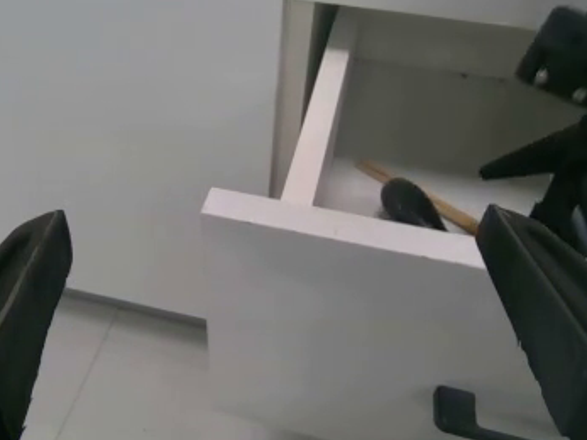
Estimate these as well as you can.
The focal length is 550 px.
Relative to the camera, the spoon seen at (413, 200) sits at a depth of 48.8 cm.
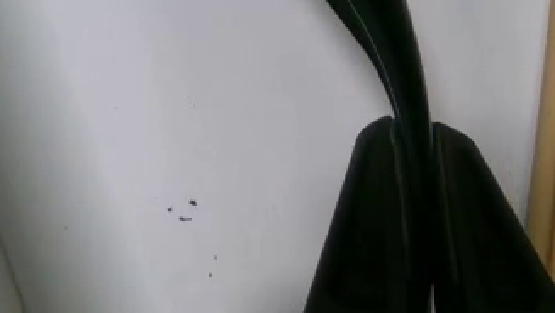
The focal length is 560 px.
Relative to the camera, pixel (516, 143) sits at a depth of 18.5 cm.
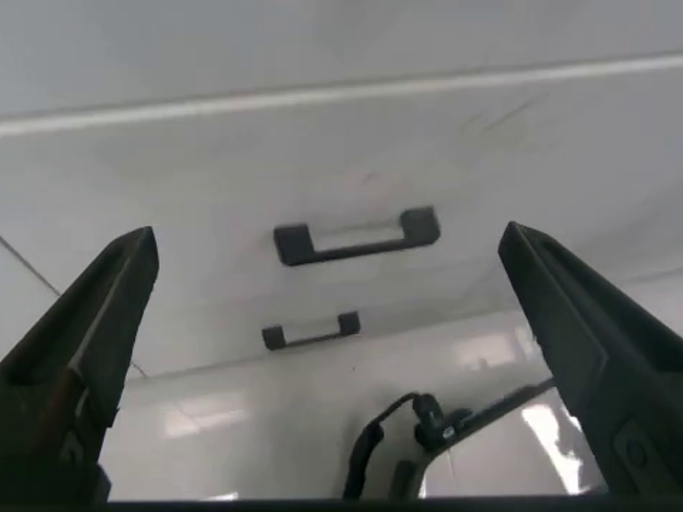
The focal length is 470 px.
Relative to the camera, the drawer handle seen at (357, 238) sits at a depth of 34.7 cm.
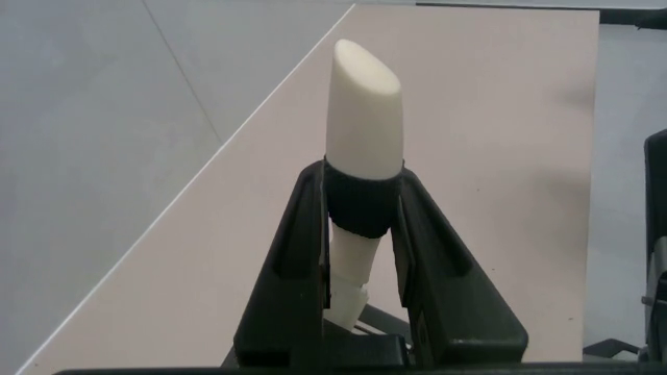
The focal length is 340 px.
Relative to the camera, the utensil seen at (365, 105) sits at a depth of 7.9 cm.
